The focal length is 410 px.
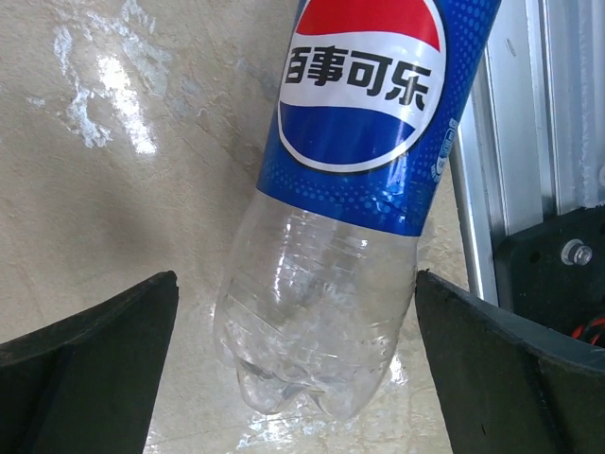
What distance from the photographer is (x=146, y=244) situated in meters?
0.158

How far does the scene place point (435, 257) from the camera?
19.4cm

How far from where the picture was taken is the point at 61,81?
138 mm

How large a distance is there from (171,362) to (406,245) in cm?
11.4

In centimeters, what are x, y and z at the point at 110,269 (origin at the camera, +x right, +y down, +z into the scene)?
(-7.4, 1.6, 15.7)

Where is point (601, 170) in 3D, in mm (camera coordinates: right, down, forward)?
(142, -27, 194)

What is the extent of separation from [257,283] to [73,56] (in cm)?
9.9

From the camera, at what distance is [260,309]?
124 mm

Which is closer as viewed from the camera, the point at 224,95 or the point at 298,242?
the point at 298,242

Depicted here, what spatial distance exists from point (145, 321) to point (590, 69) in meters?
0.207

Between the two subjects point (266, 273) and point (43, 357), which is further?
point (266, 273)

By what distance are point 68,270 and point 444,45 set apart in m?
0.147

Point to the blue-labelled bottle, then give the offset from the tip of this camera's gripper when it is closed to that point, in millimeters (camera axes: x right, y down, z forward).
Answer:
(358,105), offset (17, -59, -43)

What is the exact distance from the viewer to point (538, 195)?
194 mm

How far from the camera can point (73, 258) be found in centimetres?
15.2

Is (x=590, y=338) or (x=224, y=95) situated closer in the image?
(x=224, y=95)

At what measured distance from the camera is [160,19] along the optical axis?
0.141 m

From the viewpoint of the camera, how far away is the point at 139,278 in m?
0.161
